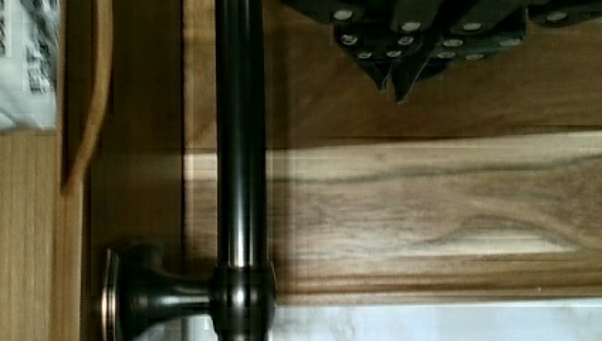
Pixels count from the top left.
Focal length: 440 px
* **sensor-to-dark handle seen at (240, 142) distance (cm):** 19.2
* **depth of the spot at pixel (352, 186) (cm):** 25.2
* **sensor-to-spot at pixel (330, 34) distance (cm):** 26.4
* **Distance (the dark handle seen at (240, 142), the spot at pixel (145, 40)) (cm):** 8.0
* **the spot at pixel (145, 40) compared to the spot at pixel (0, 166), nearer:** spot at pixel (145, 40)
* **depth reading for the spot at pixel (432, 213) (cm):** 24.6
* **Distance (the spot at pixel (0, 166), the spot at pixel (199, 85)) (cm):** 12.3
